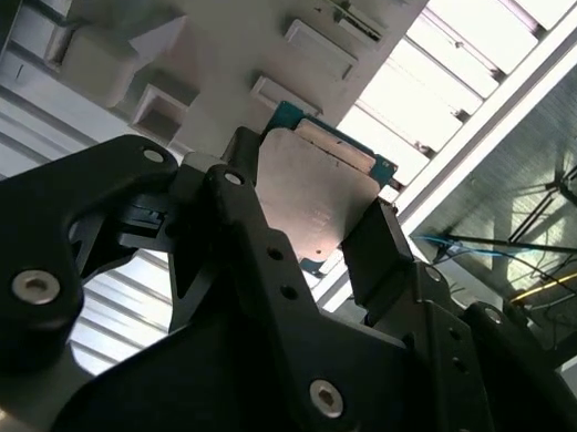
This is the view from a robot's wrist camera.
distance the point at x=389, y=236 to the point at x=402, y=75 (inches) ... 9.5
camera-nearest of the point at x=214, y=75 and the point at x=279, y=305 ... point at x=279, y=305
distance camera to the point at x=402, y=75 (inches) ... 13.5
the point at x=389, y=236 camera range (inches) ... 5.4
